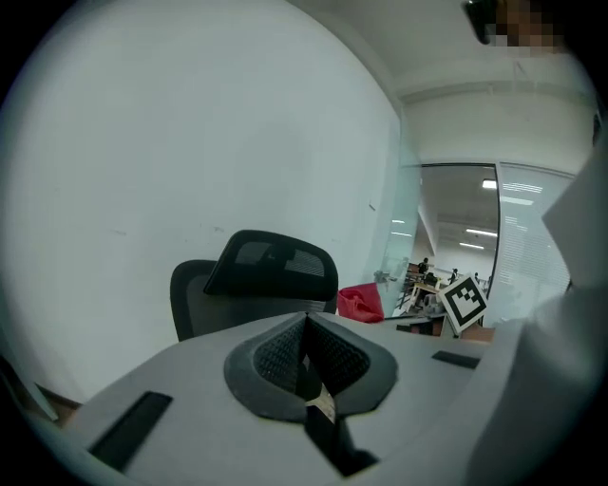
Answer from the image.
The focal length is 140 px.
Q: Check whether the spot at pixel (272, 275) lies at a greater depth than the spot at pixel (417, 155). Yes or no?
A: no
Q: Which sits closer to the camera, the spot at pixel (410, 181) or the spot at pixel (241, 302), in this frame?
A: the spot at pixel (241, 302)
Q: Range to the spot at pixel (375, 196) in millimetres?
A: about 870 mm
Q: From the camera, how far is the spot at pixel (316, 280) in millimetres?
A: about 415 mm
Q: From the camera, how far is the spot at pixel (428, 254) in millimetres?
A: about 4362 mm
